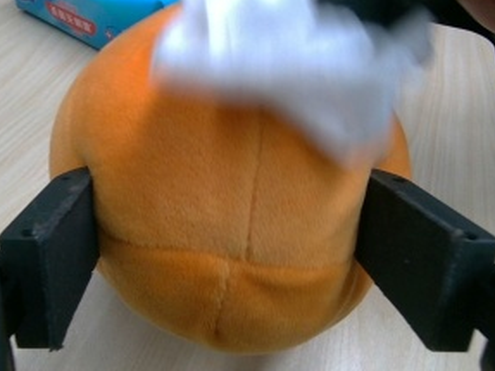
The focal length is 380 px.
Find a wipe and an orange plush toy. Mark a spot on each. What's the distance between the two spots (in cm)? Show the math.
Wipe: at (285, 54), depth ≈ 7.0 cm
Orange plush toy: at (226, 202), depth ≈ 7.5 cm
Gap across the image ≈ 3.0 cm
Depth gap = 7.5 − 7.0 = 0.5 cm
Distance = √(gap across the image² + depth gap²) = √(3.0² + 0.5²) = 3.0 cm
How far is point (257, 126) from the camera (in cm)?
7.2
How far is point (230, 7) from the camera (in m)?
0.072
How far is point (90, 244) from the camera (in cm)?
8.6
